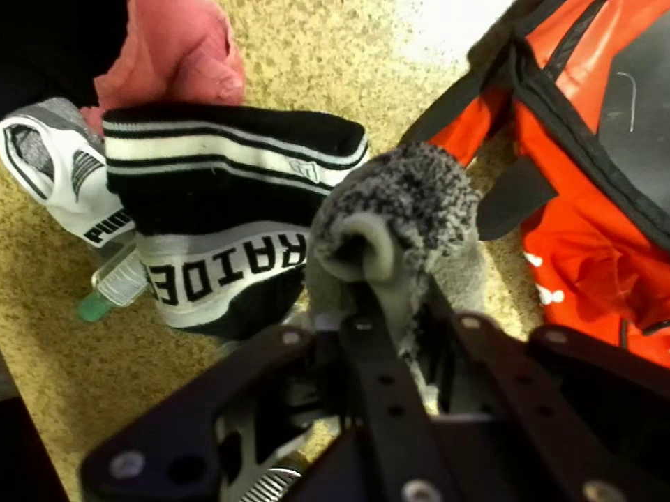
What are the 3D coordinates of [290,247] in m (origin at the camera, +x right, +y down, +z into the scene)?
(-0.032, -0.002, 0.366)

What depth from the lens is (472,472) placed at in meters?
0.086

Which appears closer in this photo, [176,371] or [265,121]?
[265,121]

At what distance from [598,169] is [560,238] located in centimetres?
5.7

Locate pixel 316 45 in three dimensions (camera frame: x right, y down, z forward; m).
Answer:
(-0.015, -0.161, 0.402)

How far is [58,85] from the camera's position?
35.4cm

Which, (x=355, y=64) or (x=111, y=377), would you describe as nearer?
(x=355, y=64)

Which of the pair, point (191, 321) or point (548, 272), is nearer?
point (191, 321)

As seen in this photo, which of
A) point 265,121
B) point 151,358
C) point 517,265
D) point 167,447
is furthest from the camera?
point 151,358

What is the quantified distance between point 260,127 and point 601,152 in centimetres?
24.0

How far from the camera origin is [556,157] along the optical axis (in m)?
0.357

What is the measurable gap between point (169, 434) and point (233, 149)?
1.051 ft

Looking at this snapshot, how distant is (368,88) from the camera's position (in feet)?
1.352

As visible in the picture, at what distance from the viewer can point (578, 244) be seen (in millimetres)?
393

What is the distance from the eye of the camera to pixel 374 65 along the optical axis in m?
0.407

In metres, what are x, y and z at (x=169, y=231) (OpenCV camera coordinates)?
(-0.118, -0.014, 0.357)

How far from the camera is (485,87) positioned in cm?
38.9

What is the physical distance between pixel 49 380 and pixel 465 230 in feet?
1.614

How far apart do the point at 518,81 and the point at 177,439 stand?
33.7 cm

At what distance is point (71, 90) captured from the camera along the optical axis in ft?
1.164

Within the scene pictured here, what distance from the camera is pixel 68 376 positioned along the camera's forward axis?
0.493 metres

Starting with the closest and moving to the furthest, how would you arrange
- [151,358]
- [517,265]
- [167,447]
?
[167,447] → [517,265] → [151,358]

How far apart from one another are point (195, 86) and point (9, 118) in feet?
0.416
